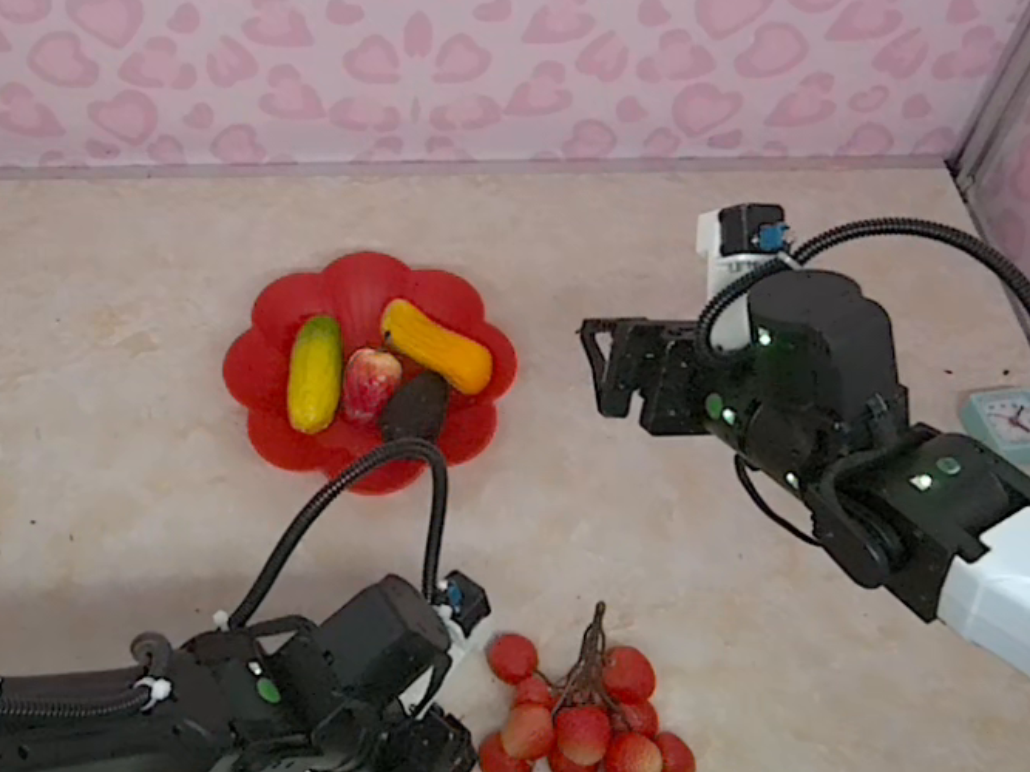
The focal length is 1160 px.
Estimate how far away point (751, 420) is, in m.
0.654
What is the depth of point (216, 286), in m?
1.138
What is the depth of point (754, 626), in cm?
91.6
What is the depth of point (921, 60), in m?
1.173
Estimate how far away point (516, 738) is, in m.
0.799
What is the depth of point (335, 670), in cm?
65.4
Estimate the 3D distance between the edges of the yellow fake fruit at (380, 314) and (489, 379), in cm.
11.5
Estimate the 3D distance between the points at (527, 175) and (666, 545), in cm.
43.5
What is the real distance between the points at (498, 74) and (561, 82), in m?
0.069
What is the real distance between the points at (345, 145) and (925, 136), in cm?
63.0
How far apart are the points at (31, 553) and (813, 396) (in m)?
0.650
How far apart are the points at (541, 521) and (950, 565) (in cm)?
45.7
